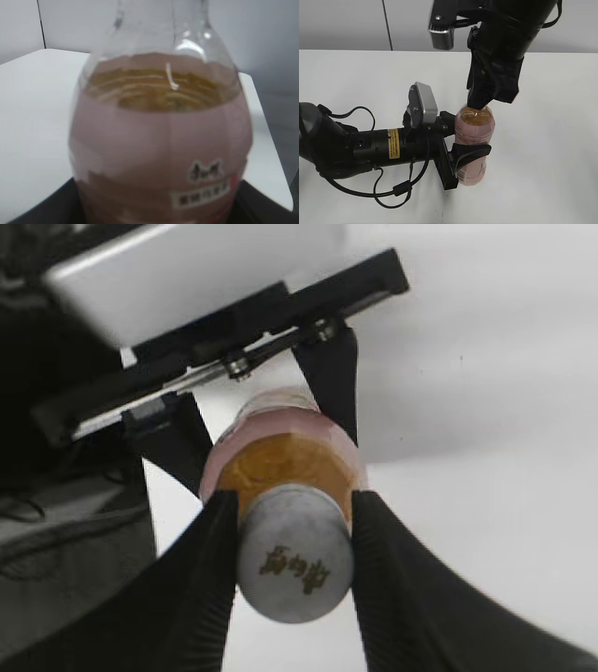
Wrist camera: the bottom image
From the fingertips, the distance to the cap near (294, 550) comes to 0.02 m.
